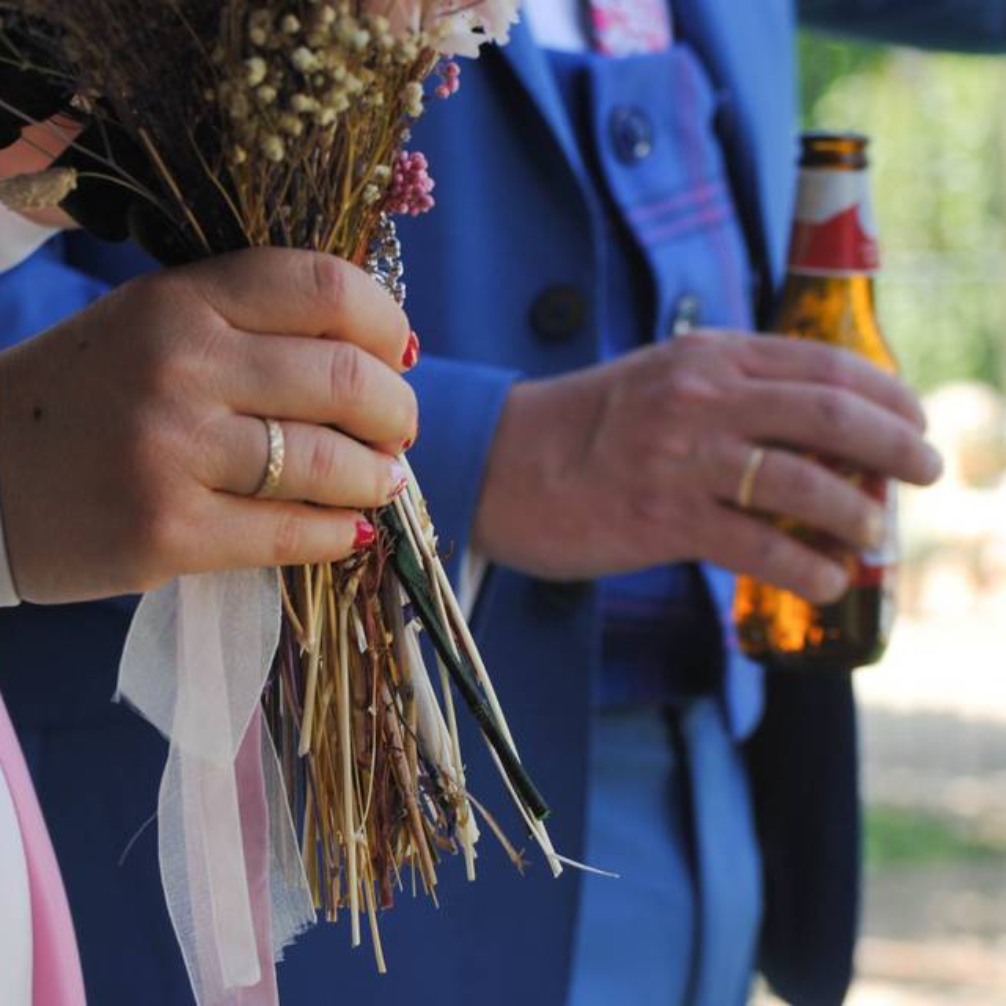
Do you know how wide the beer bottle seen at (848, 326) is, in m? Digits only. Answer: 0.05
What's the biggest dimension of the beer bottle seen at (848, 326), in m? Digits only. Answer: 0.21
